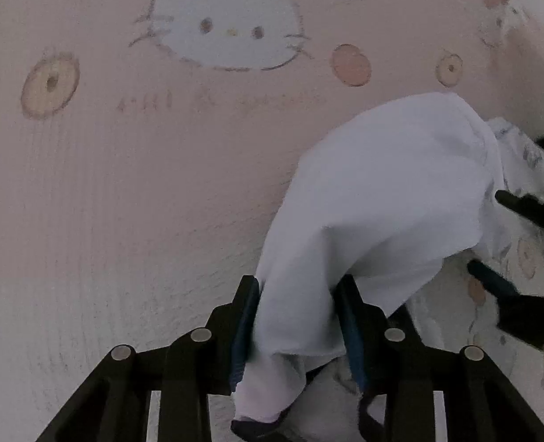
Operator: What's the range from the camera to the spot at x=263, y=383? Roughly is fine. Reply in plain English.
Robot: 101 mm, roughly.
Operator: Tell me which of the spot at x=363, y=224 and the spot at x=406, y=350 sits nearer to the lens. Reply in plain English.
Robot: The nearer one is the spot at x=406, y=350.
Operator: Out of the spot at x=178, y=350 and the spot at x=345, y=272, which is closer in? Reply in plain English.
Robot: Pretty sure it's the spot at x=178, y=350.
